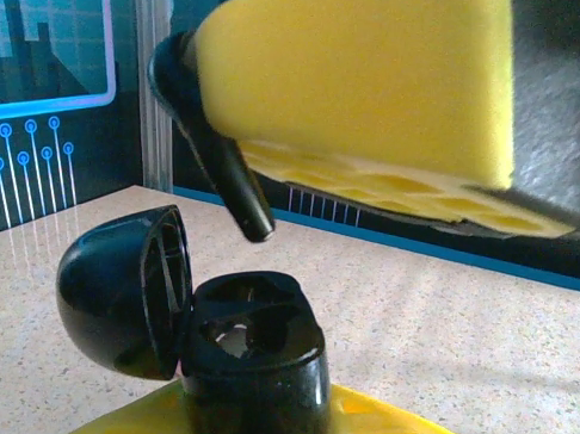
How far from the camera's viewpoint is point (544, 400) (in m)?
0.36

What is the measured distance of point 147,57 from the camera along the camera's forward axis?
0.74 metres

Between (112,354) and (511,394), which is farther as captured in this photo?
(511,394)

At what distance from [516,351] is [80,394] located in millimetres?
369

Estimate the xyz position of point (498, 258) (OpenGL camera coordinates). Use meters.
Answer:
(0.274, -0.055, -0.630)

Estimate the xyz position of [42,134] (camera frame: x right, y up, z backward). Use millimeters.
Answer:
(-335, 112, -609)

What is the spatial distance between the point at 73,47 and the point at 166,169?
248 millimetres

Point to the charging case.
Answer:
(258, 415)

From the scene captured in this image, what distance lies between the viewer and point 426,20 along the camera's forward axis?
53mm

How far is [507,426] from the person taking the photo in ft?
1.10

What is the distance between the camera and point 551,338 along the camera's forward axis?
447 millimetres

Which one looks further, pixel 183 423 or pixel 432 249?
pixel 432 249

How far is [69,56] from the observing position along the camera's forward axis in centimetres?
62.8

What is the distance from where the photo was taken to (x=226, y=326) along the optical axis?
6.9 centimetres

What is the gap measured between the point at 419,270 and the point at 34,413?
42.9 centimetres

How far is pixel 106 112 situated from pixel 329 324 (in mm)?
495

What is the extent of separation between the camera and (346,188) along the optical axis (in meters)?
0.08
